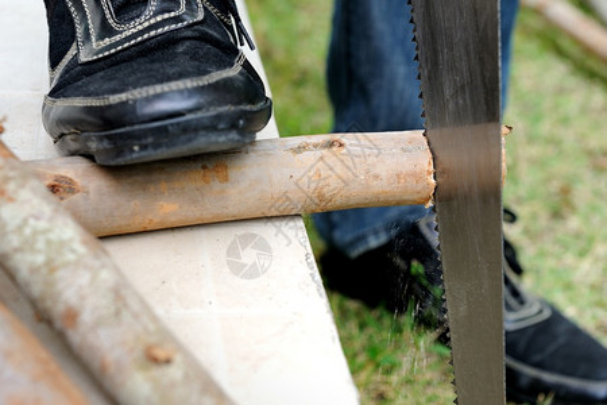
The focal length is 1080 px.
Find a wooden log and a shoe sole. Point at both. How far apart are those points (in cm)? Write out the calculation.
Wooden log: at (247, 182), depth ≈ 56.2 cm
Shoe sole: at (171, 137), depth ≈ 51.6 cm
Gap in the image plane ≈ 4.0 cm
Depth gap = 56.2 - 51.6 = 4.6 cm
Straight-line distance = sqrt(gap in the image plane^2 + depth gap^2) = sqrt(4.0^2 + 4.6^2) = 6.1 cm
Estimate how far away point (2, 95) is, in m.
0.649
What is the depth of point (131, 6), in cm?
57.9
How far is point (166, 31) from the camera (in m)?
0.561
